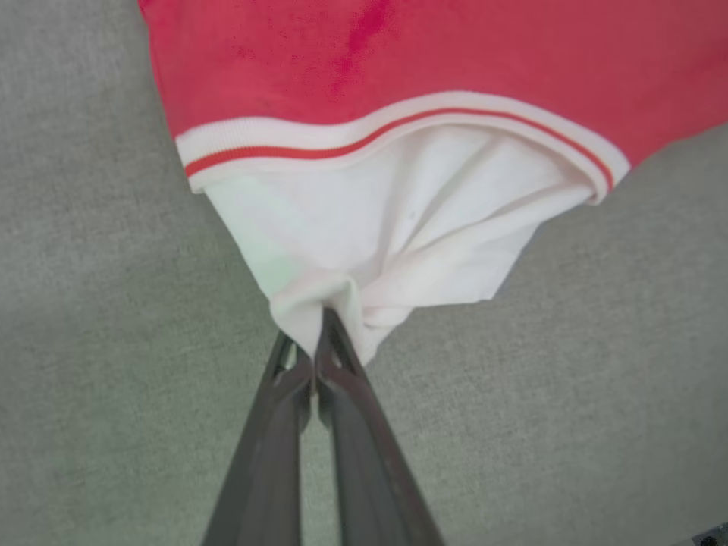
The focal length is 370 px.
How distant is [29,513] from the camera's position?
125mm

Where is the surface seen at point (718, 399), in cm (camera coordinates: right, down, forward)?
(15.1, 5.4, 17.3)

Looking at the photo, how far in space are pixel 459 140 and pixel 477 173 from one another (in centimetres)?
1.3

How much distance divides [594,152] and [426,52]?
2.74 inches

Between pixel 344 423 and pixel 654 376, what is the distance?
0.510ft

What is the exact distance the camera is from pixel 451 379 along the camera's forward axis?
0.491 ft

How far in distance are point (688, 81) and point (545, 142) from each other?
0.07 metres

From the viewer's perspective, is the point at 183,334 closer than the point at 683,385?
Yes

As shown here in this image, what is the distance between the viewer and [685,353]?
0.549 ft

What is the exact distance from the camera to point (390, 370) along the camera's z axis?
14.5cm

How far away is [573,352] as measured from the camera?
6.20 inches

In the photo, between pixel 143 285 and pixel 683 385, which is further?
pixel 683 385

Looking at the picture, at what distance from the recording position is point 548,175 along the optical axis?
142 millimetres

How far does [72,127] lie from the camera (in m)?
0.12

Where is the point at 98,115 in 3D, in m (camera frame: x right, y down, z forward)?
(-0.098, -0.058, 0.123)

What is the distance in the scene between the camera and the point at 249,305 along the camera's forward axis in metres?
0.13

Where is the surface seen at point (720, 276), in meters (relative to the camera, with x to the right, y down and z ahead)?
(0.148, 0.001, 0.169)

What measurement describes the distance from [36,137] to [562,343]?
21.6cm

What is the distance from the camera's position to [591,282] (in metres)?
0.16

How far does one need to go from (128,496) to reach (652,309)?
0.22 meters

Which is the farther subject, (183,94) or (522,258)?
(522,258)
